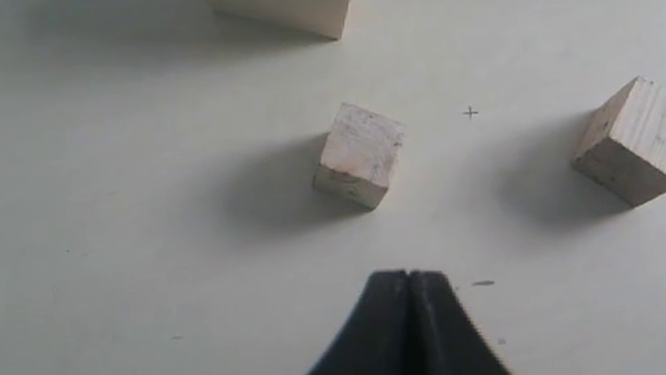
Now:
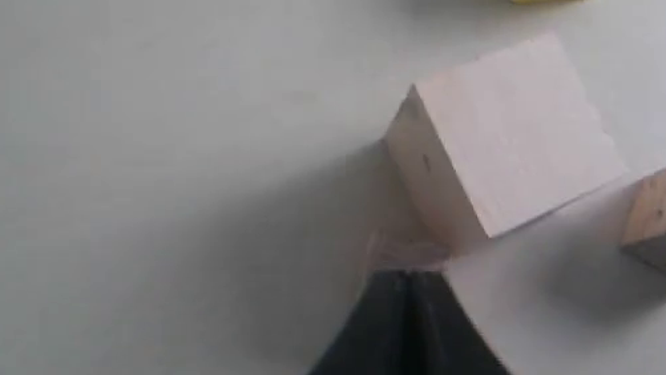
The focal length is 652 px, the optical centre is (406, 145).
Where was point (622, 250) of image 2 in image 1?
[574, 166]
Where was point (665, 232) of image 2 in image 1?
[606, 136]
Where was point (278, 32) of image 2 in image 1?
out of view
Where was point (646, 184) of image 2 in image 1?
[601, 110]
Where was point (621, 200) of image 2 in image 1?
[577, 125]
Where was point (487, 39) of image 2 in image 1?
out of view
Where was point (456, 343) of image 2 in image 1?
on the gripper
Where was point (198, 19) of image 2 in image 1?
out of view
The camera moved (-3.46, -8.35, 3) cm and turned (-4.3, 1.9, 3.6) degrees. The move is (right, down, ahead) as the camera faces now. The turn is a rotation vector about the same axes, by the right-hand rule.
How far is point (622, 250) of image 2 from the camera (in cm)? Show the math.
In image 1: (574, 166)
Lens distortion: small
Corrected for the turn = (574, 166) rotated by (4.3, -1.9, -3.6) degrees = (551, 107)
Shift in y = 107 − 250 = -143 px
Pixels from centre = 107 − 145 = -38 px
Depth = (focal length × move down − pixels from centre × move ahead) ÷ shift = (652 × (-8.35) − (-38) × 3) ÷ (-143) = (-5444.2 − (-114)) ÷ (-143) = -5330.2 ÷ (-143) = 37.3 cm
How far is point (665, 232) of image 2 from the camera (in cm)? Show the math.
In image 1: (606, 136)
Lens distortion: small
Corrected for the turn = (606, 136) rotated by (4.3, -1.9, -3.6) degrees = (581, 75)
Shift in y = 75 − 232 = -157 px
Pixels from centre = 75 − 145 = -70 px
Depth = (focal length × move down − pixels from centre × move ahead) ÷ shift = (652 × (-8.35) − (-70) × 3) ÷ (-157) = (-5444.2 − (-210)) ÷ (-157) = -5234.2 ÷ (-157) = 33.3 cm
